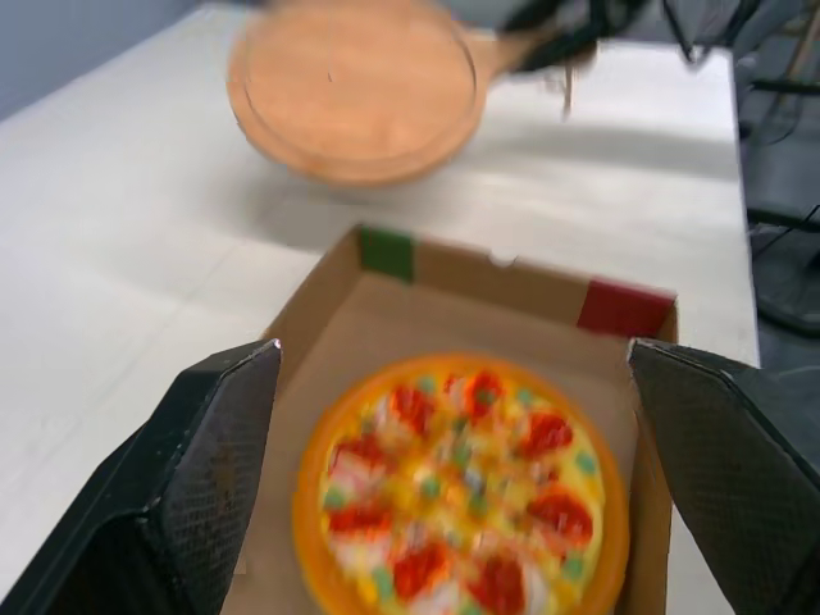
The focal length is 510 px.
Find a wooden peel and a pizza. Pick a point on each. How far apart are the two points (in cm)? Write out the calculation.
Wooden peel: at (356, 92), depth ~ 37.6 cm
Pizza: at (459, 493), depth ~ 25.5 cm
Difference in the image plane ~ 26.3 cm
Depth difference = 37.6 - 25.5 = 12.1 cm
Total distance = sqrt(difference in the image plane**2 + depth difference**2) = sqrt(26.3**2 + 12.1**2) = 28.9 cm
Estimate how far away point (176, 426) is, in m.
0.064
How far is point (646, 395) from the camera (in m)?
0.097
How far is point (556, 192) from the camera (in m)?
0.441
